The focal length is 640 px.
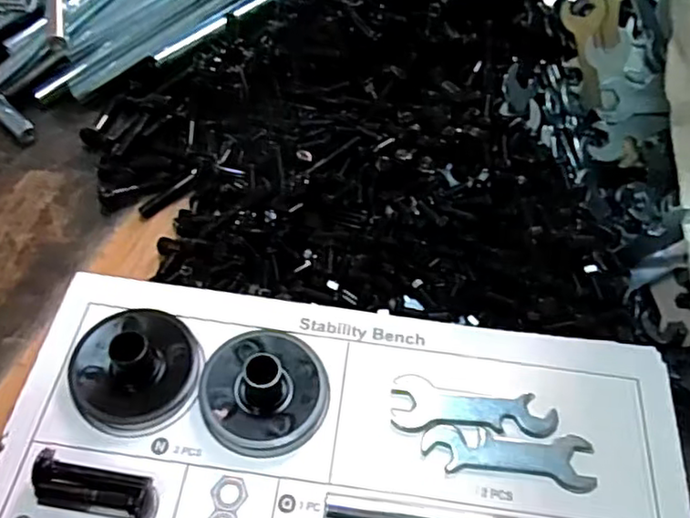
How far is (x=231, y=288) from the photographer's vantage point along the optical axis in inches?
17.23

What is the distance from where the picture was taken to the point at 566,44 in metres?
0.469

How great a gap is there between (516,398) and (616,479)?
2.62 inches

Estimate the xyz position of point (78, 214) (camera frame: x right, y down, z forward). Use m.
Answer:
(-0.198, -0.033, 0.479)

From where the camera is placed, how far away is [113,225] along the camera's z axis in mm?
473

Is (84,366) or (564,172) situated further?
(564,172)

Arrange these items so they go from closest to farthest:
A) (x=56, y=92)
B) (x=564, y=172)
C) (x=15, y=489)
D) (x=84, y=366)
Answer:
(x=15, y=489) → (x=84, y=366) → (x=564, y=172) → (x=56, y=92)

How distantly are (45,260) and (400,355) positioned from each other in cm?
25.9

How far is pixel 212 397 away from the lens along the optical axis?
1.194ft

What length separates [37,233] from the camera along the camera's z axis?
46.6 centimetres

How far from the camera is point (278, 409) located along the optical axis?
1.192 feet

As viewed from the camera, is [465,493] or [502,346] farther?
[502,346]

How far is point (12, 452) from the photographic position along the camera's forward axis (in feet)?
1.115

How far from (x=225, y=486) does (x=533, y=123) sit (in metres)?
0.300

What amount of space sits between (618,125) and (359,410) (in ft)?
0.863

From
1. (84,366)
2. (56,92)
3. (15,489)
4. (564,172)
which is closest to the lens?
(15,489)

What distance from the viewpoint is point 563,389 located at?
381 mm

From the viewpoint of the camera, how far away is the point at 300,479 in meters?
0.343

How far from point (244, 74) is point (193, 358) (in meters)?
0.237

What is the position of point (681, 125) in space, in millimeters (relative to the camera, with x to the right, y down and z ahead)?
(212, -84, 405)

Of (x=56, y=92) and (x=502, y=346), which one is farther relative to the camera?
(x=56, y=92)

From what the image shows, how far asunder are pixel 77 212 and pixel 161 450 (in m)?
0.215

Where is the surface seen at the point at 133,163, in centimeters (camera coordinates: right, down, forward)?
(-16.0, -7.2, 48.8)
